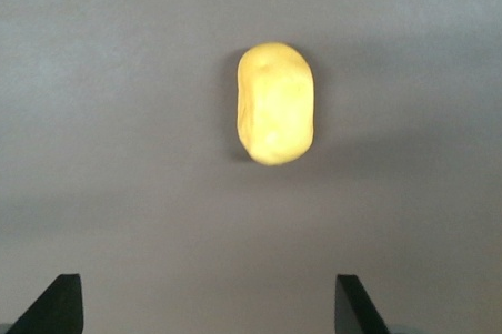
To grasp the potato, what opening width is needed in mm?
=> 57 millimeters
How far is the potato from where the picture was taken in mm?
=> 314 millimeters
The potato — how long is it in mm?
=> 92 millimeters
